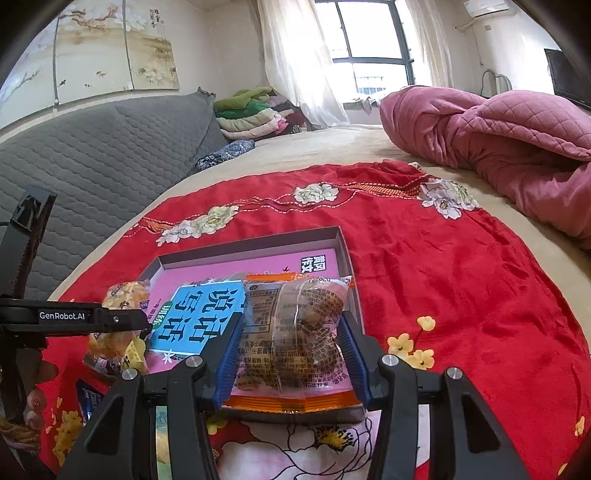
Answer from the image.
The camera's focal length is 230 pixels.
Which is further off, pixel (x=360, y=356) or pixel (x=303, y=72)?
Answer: pixel (x=303, y=72)
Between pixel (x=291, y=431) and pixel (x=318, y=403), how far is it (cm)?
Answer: 6.8 cm
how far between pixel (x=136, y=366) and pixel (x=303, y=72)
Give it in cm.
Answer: 282.8 cm
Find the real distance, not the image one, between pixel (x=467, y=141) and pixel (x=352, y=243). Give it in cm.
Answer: 48.9 cm
